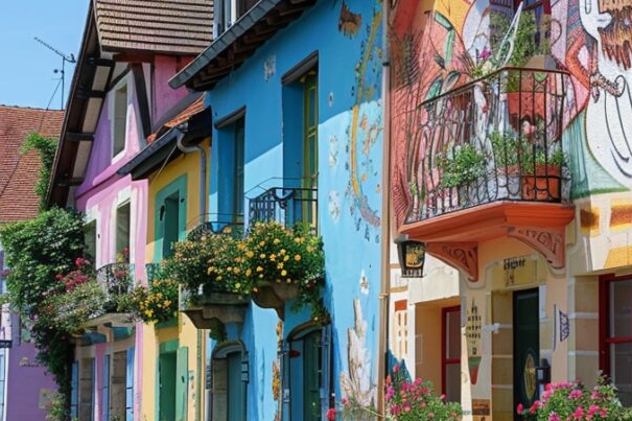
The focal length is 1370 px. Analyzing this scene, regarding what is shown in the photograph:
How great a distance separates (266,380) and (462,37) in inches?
246

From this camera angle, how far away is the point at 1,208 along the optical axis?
3237cm

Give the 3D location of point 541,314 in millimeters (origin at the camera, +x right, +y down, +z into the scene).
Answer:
(1706, 789, 10327)

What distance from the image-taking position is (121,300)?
21.7 meters

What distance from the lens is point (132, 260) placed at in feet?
76.5

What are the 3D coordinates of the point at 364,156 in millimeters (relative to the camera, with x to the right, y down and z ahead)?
(488, -550, 13958)

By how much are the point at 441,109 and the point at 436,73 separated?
98 cm

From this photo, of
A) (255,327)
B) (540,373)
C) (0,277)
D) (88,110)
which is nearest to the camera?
(540,373)

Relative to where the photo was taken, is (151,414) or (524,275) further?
(151,414)

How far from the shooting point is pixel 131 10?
23967 mm

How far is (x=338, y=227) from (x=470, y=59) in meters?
3.55

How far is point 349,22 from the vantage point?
1443 centimetres

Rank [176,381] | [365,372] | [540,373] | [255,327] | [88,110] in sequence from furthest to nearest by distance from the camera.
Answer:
[88,110]
[176,381]
[255,327]
[365,372]
[540,373]

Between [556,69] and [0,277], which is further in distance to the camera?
[0,277]

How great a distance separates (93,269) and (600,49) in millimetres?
17838

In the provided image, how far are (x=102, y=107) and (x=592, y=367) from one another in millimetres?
18028

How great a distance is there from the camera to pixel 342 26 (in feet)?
48.0

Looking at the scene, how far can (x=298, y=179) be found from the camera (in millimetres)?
16130

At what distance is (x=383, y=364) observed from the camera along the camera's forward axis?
13.2 meters

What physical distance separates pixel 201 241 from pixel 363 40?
12.0 feet

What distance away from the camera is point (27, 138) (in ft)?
102

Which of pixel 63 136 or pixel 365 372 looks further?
pixel 63 136

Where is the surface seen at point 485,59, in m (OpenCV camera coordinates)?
(1.37, -1.23, 11.16)
